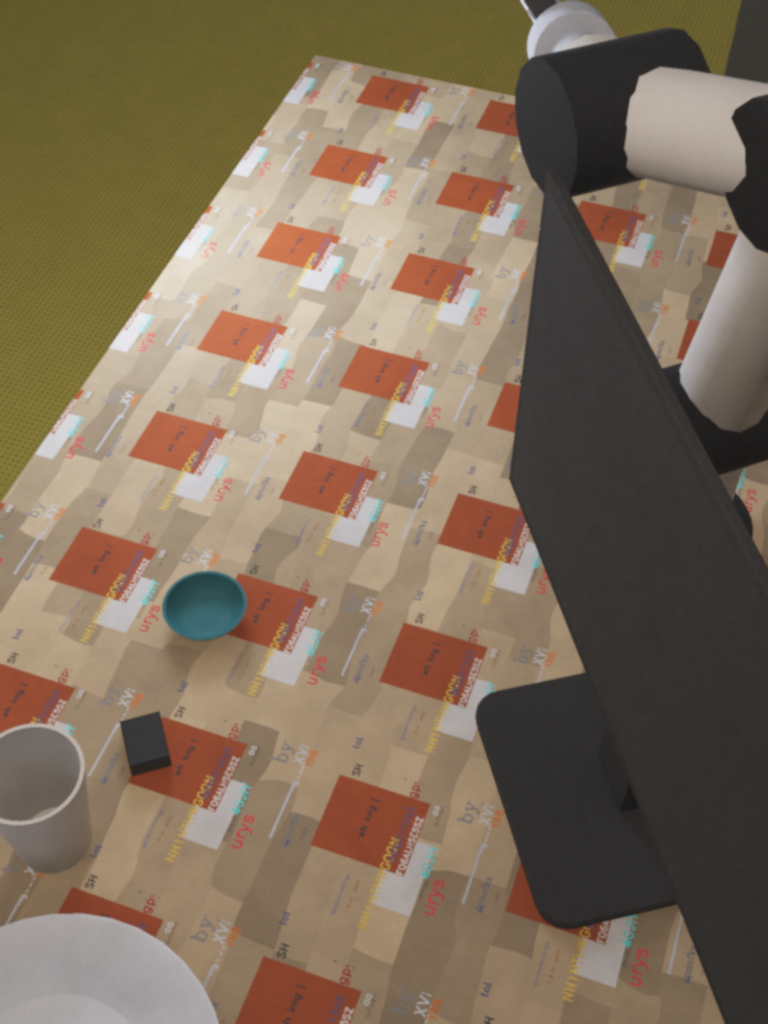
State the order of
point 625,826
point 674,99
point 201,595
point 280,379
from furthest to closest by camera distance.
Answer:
1. point 280,379
2. point 201,595
3. point 625,826
4. point 674,99

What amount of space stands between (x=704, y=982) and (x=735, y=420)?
0.45m

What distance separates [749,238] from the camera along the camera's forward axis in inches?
36.08

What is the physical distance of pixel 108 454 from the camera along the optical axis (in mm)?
1358

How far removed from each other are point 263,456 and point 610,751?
482 millimetres

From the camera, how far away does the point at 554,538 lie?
1103mm

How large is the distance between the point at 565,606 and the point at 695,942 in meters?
0.29

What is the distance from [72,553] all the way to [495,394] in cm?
47.2

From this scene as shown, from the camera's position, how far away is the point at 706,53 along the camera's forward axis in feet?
10.21

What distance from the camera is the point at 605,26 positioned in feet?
3.62

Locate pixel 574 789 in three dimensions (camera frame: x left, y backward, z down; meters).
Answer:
(-0.160, -1.110, 0.233)

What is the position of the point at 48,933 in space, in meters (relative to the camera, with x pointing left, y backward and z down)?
(0.258, -1.019, 0.324)

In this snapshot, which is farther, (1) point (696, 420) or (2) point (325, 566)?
(2) point (325, 566)

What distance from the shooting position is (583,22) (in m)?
1.10

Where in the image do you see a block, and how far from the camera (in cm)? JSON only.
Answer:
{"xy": [145, 743], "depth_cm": 112.6}

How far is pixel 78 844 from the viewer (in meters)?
1.05

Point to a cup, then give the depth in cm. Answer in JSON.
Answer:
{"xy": [38, 790], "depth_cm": 108.2}

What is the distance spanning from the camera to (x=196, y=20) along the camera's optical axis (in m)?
3.19

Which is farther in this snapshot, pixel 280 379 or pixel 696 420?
pixel 280 379
